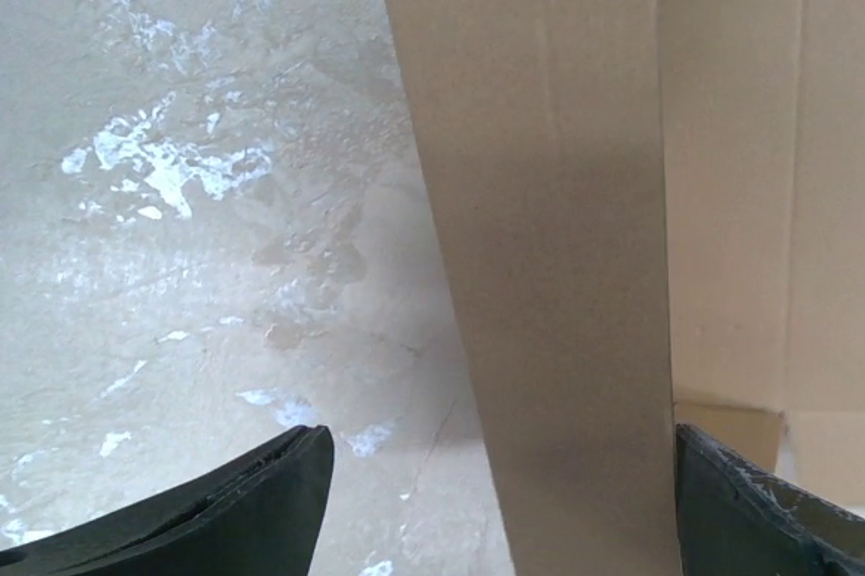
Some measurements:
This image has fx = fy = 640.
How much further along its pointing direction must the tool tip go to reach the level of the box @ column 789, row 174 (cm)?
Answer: 15.7
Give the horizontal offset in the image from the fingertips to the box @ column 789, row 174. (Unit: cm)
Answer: 12.2 right
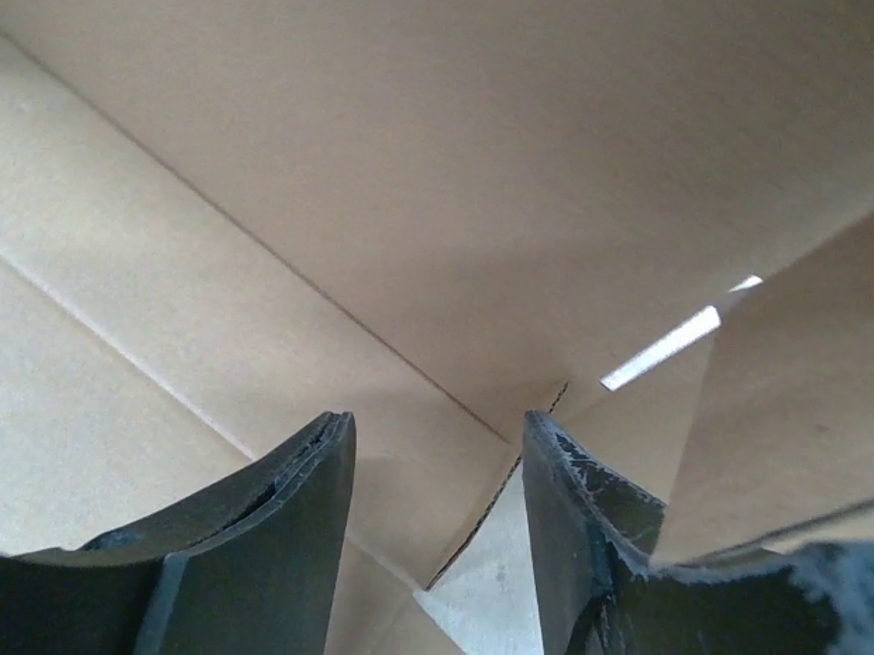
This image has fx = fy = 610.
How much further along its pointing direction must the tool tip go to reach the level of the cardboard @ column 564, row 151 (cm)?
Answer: 3.1
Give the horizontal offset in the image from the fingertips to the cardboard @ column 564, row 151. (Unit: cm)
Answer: 2.8 right
